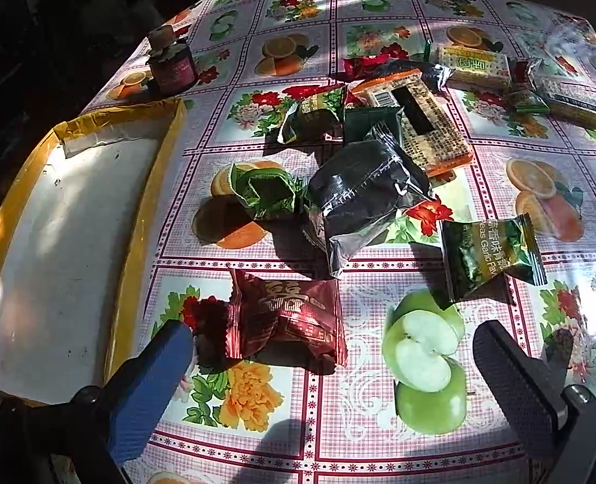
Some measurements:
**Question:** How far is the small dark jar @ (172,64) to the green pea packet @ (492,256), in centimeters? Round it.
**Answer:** 40 cm

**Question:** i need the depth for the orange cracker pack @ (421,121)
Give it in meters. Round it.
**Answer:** 0.24 m

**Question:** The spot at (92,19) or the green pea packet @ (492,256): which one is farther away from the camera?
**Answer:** The spot at (92,19)

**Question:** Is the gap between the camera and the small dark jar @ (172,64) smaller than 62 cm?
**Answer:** Yep

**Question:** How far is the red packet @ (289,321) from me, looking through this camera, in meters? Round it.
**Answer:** 0.16 m

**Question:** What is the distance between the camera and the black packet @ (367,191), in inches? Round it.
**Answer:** 8 in

